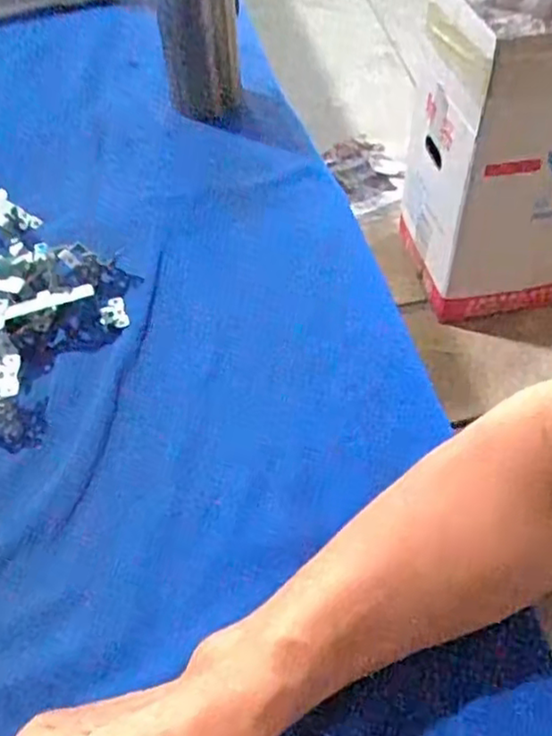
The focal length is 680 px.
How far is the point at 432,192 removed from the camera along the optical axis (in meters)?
1.246

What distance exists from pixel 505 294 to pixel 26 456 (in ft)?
3.448

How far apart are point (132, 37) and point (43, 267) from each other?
30.4cm

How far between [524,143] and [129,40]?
633mm

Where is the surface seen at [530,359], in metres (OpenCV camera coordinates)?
(0.479, -0.015, 1.294)

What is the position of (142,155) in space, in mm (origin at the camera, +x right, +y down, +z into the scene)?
(-128, -202, 650)

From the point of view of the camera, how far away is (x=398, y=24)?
2.377m

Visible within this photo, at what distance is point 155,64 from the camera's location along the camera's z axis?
2.180 feet

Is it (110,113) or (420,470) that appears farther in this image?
(110,113)

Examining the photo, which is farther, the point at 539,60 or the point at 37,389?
the point at 539,60

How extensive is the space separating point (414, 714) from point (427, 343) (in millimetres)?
1016

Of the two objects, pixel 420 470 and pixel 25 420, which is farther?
pixel 25 420

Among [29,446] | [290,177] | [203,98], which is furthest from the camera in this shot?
[203,98]

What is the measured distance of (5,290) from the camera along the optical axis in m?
0.491

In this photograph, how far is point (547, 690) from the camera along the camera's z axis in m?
0.340

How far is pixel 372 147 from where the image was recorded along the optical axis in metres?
1.831

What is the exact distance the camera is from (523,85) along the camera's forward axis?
959 mm

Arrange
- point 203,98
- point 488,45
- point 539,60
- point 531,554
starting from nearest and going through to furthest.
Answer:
point 531,554
point 203,98
point 539,60
point 488,45

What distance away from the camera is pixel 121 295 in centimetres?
52.8

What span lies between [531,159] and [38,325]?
84.7 cm

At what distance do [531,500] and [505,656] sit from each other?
0.278ft

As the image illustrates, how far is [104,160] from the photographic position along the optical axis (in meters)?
0.658

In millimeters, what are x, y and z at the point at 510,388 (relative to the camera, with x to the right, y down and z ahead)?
(429, 40, 1254)
